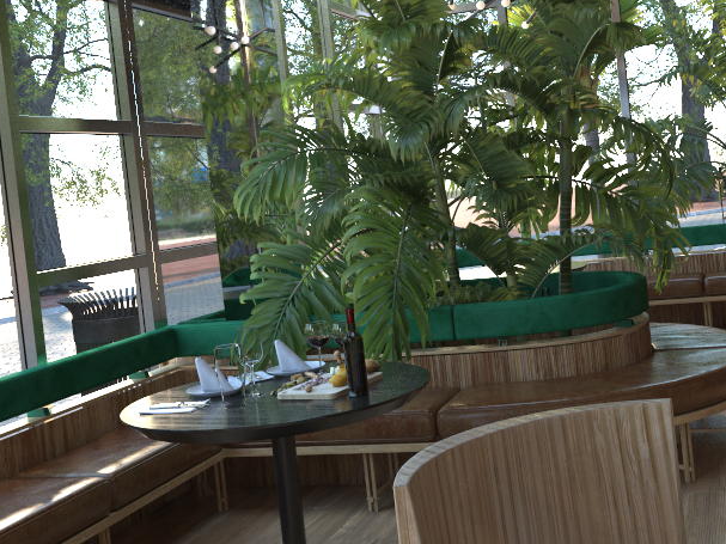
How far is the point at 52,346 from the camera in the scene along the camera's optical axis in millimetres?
4924

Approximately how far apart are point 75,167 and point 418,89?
1.80 m

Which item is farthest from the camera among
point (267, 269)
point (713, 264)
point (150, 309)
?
point (713, 264)

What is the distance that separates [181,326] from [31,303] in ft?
3.18

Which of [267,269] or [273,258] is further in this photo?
[267,269]

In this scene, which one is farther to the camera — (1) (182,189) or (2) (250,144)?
(2) (250,144)

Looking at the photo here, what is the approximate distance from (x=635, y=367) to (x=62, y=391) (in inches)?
101

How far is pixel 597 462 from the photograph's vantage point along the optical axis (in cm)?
139

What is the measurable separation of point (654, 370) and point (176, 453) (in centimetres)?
216

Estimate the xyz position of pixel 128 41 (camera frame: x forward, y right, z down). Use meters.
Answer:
(5.57, -1.23, -1.21)

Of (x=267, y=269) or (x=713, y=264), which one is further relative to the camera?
(x=713, y=264)

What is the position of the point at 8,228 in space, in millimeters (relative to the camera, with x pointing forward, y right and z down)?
(4695, -1542, -191)

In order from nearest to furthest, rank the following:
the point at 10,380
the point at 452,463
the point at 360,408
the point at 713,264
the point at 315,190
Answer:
the point at 452,463
the point at 360,408
the point at 10,380
the point at 315,190
the point at 713,264

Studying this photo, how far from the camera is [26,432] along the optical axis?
14.5 ft

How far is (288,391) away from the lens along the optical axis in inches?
146

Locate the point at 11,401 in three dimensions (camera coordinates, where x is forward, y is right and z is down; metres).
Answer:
(4.33, -1.40, 0.51)

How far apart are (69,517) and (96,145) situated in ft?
7.02

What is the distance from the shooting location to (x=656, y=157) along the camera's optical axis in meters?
8.81

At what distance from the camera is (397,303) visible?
4.85 meters

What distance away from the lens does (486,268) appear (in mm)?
7946

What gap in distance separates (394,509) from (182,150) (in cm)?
214

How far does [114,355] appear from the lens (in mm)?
5019

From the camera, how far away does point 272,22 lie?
6.37m
